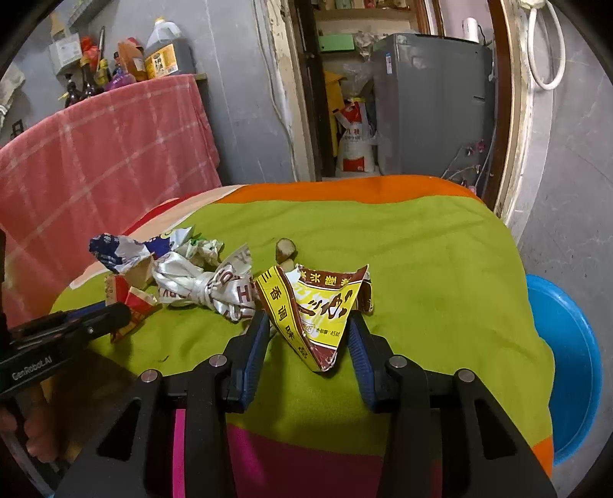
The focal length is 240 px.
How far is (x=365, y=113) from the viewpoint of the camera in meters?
1.270

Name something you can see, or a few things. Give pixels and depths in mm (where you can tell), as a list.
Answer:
- blue basin (567,364)
- yellow-and-brown seasoning packet (314,314): 114 mm

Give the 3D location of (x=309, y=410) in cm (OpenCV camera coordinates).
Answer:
(0.3, 7.3, 9.3)

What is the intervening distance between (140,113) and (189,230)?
31.9cm

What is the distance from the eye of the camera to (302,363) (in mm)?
116

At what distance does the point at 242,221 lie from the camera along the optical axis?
0.235 meters

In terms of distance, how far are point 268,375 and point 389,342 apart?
6.6cm

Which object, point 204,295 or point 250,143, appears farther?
point 250,143

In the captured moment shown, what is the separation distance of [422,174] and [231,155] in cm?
80.4

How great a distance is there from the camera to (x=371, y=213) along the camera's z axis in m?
0.209

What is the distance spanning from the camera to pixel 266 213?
23.7 cm

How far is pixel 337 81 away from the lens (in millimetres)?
1170

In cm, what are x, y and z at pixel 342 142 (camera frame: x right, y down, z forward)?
(25.1, -73.2, 139.6)

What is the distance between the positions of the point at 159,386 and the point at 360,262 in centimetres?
14.4

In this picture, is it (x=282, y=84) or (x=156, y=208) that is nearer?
(x=156, y=208)

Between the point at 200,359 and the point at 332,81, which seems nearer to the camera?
the point at 200,359

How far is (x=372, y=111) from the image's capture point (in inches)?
49.31

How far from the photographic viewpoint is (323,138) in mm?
1326
